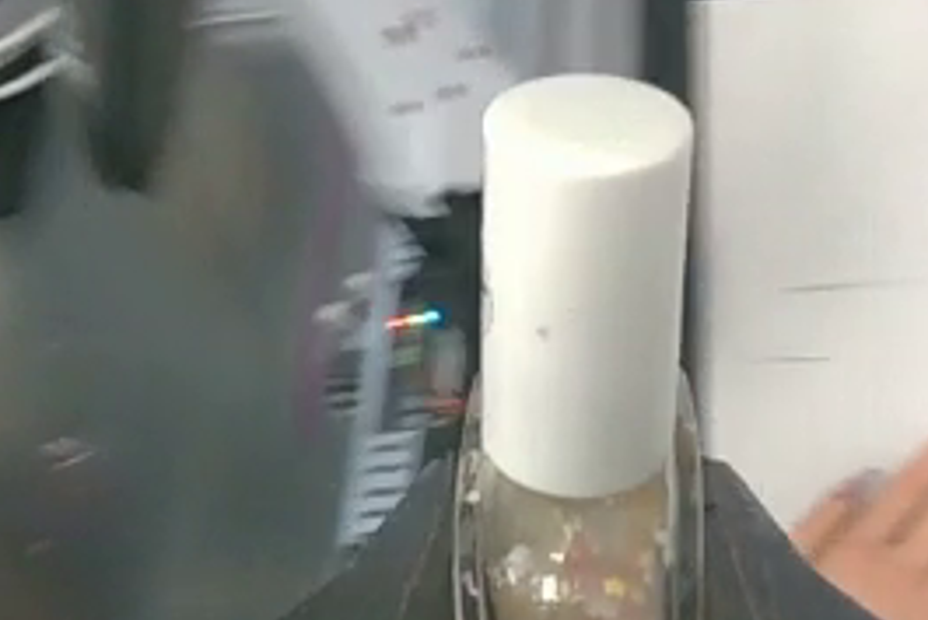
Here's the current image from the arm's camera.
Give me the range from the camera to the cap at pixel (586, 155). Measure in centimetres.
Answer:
9.2 cm
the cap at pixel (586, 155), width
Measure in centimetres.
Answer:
1.4 cm
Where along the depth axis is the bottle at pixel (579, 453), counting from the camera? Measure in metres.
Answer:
0.105 m
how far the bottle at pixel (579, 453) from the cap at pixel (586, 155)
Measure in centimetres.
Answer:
2.5 cm
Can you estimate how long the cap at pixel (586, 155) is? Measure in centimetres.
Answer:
3.2 cm
